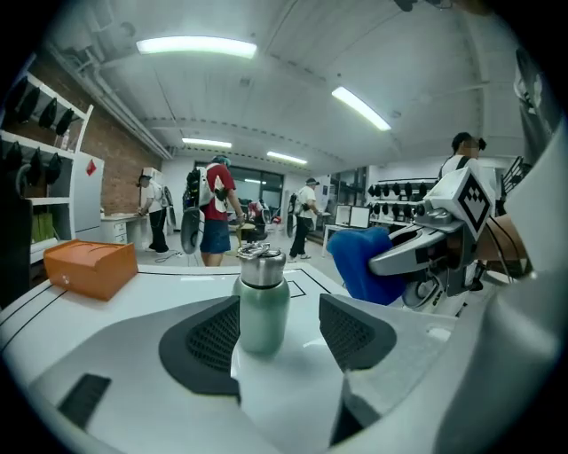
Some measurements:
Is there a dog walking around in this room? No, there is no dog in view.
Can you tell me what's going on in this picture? A wide-angle view from a gripper shows a green metal-topped bottle and an orange box on a white table, with several people standing around a workshop-like room.
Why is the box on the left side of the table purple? It's orange, not purple.
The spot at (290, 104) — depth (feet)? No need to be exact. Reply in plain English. The spot at (290, 104) is at a depth of 6 feet.
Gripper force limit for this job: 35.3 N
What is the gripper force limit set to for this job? 35.3 N
